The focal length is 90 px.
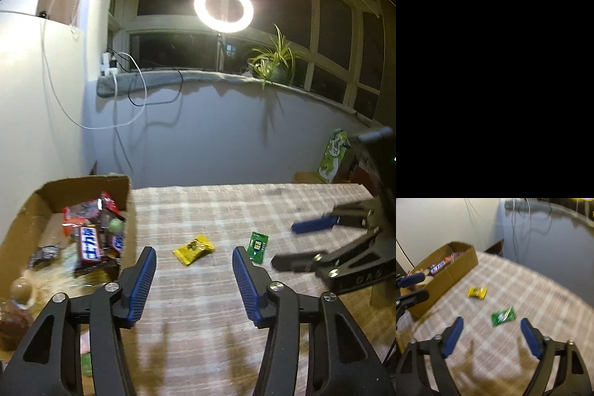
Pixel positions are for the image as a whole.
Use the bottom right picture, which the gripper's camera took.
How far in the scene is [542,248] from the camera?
19.80 inches

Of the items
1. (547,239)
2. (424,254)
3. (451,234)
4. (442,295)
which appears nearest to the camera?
(442,295)

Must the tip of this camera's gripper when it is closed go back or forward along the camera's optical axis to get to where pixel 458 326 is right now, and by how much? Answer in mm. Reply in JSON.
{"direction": "back", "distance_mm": 32}

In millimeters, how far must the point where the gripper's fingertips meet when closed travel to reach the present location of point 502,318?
49

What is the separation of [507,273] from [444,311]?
7.35 inches

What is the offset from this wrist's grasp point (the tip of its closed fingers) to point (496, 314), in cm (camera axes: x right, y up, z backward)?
(0.7, -0.1, -5.1)

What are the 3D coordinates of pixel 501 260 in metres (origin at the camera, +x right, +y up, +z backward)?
(0.021, 0.114, -0.275)

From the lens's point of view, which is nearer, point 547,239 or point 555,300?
point 555,300

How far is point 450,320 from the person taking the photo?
188mm

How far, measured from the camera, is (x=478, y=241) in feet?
1.570

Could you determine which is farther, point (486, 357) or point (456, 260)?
point (456, 260)

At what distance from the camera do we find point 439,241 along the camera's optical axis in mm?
301

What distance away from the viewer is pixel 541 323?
0.162 metres

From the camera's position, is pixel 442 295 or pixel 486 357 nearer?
pixel 486 357

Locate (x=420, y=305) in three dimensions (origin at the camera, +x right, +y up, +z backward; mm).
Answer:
(-187, -24, -179)

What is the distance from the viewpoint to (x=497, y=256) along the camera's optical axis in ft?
2.461

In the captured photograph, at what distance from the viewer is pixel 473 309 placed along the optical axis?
19.8cm

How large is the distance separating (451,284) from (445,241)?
25.3cm

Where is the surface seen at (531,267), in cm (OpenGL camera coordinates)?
(29.8, 23.2, -69.1)

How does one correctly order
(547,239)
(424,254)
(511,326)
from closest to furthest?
(511,326)
(424,254)
(547,239)

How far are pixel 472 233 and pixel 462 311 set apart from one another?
0.434 m

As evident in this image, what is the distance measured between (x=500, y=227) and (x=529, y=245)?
0.244 m

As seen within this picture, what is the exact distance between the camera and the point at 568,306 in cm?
16.6

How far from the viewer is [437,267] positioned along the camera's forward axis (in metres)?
0.206

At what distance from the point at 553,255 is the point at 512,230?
0.338m

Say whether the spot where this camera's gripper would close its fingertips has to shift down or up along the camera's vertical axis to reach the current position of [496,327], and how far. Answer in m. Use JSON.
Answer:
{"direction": "down", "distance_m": 0.026}

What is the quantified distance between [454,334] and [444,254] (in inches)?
13.78
